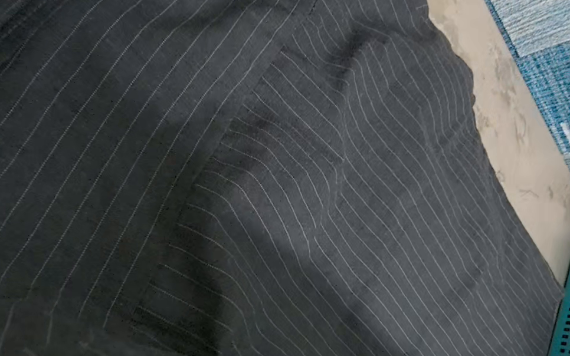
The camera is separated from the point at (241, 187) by 0.25 m.
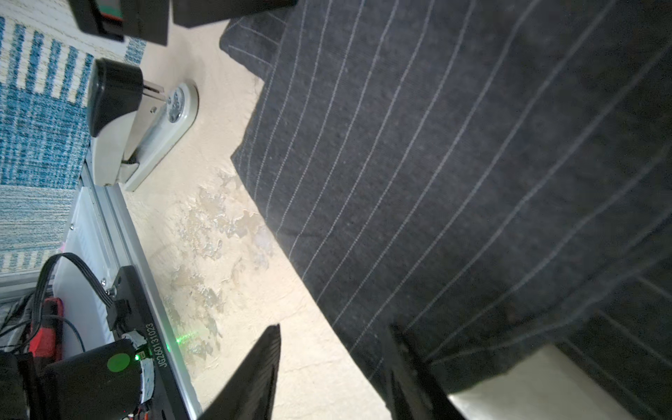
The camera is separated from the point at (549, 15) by 0.06 m.
